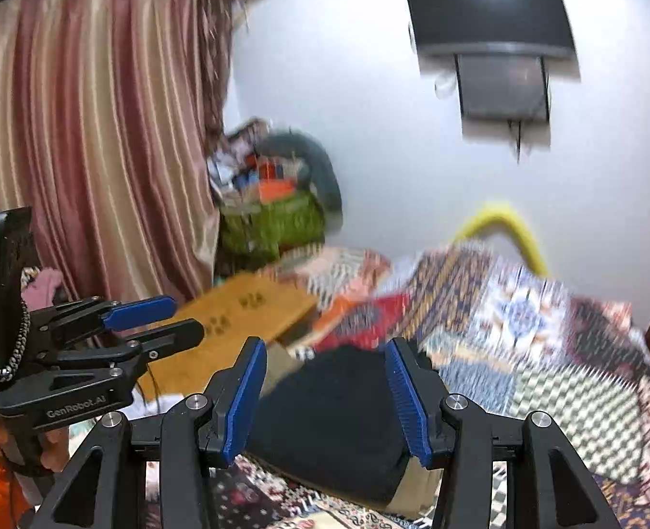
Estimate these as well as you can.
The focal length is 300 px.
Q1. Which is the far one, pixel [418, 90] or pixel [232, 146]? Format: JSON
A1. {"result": "pixel [232, 146]"}

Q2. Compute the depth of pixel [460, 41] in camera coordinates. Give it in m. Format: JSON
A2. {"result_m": 0.927}

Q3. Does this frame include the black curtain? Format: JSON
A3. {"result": false}

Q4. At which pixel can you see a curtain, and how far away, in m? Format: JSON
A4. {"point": [91, 146], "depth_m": 1.084}

